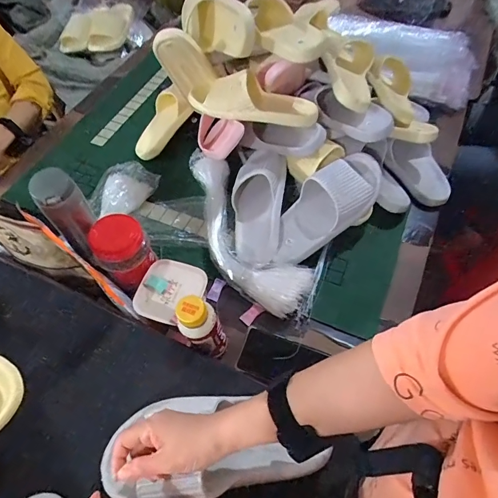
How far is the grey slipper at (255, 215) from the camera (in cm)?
73.6
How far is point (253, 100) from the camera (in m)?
0.683
